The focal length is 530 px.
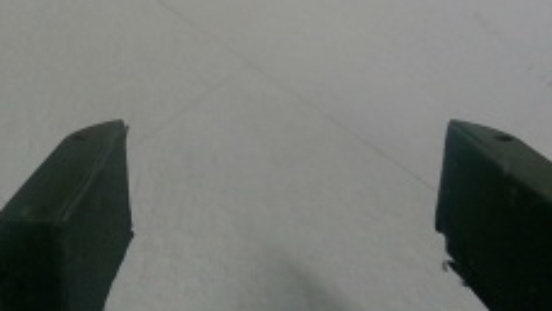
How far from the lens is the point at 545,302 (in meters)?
0.075

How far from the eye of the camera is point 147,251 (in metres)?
0.140

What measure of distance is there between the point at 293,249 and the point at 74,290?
0.081 metres

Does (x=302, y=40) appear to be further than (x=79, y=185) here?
Yes

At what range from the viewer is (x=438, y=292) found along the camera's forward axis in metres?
0.142

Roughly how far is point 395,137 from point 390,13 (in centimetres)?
6.5

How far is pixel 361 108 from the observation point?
0.179 m

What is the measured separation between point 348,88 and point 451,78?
0.038m

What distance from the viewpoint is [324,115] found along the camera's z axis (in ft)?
0.574

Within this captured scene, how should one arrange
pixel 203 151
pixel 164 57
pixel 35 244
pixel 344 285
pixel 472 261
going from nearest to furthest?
pixel 35 244, pixel 472 261, pixel 344 285, pixel 203 151, pixel 164 57

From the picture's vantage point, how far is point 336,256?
145 millimetres

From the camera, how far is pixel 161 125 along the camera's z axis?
16.6 centimetres

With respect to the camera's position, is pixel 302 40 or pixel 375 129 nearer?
pixel 375 129

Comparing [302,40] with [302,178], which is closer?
[302,178]

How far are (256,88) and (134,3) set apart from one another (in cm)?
6.5

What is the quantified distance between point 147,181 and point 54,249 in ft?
0.290

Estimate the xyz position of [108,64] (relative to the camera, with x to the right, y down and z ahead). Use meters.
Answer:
(-0.059, -0.032, 0.180)

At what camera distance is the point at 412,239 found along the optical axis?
0.151 meters

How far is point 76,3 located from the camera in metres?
0.199

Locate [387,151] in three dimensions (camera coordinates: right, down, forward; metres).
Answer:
(0.035, -0.001, 0.169)

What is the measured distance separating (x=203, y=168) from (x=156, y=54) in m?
0.053

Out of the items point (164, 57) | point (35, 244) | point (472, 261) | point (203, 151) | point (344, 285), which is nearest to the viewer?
point (35, 244)

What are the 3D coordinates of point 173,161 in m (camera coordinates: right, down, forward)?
(-0.031, 0.002, 0.158)
